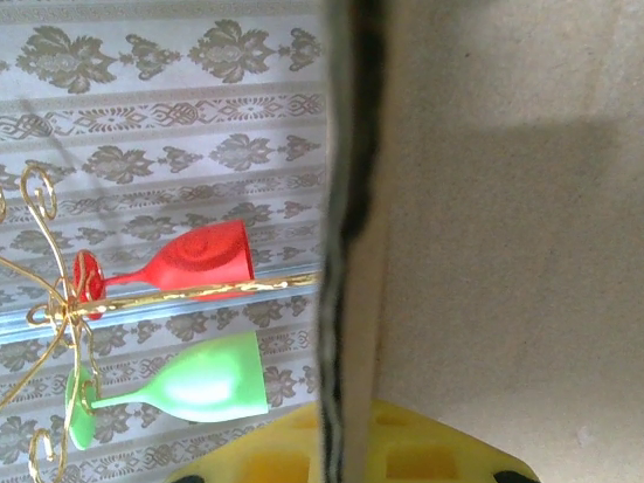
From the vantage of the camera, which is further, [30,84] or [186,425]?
[186,425]

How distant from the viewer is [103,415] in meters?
0.73

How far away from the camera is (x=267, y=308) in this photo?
33.07 inches

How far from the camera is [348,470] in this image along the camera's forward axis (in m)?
0.06

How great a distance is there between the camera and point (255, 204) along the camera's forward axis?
63.8 cm

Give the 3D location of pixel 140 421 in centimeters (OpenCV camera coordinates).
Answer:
(-29.0, 28.9, 73.6)

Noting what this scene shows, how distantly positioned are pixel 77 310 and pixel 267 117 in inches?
10.25

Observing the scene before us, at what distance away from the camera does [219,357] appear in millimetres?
428

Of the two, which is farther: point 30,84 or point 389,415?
point 30,84

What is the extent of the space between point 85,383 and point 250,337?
6.08 inches

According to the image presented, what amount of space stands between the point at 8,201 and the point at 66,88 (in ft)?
0.65

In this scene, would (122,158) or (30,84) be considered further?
(122,158)

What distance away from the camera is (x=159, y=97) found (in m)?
0.44

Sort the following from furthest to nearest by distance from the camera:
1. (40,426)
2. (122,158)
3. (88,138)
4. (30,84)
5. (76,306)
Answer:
(40,426)
(122,158)
(88,138)
(30,84)
(76,306)

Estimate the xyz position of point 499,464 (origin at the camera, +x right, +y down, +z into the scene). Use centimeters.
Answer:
(2.5, 3.2, 6.3)

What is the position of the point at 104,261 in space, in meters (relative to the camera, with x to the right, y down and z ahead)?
(-0.323, 0.030, 0.691)

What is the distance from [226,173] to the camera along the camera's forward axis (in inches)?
22.13

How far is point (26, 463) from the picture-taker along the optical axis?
27.51 inches

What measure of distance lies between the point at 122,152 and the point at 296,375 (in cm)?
47.2

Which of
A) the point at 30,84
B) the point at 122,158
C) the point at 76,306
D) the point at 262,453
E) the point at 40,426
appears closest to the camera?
the point at 262,453

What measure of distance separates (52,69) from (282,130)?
0.723 ft

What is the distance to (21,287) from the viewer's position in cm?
70.4

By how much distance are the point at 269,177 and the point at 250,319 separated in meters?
0.33
